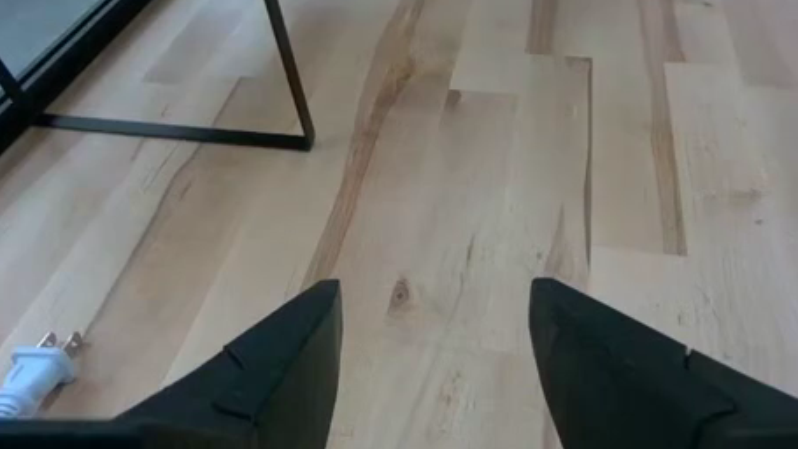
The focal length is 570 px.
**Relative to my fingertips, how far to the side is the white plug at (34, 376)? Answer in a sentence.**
The TCP must translate sideways to align with the white plug at (34, 376), by 156 millimeters left.

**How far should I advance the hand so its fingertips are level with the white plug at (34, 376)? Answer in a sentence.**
Projected onto the approach axis, the distance from the fingertips to the white plug at (34, 376) comes to 96 millimeters.

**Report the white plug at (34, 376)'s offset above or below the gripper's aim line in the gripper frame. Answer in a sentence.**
In the end effector's frame, the white plug at (34, 376)'s up/down displacement from the approach line is 92 millimeters down.

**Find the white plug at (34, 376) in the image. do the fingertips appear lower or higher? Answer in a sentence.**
In the image, the fingertips appear higher than the white plug at (34, 376).

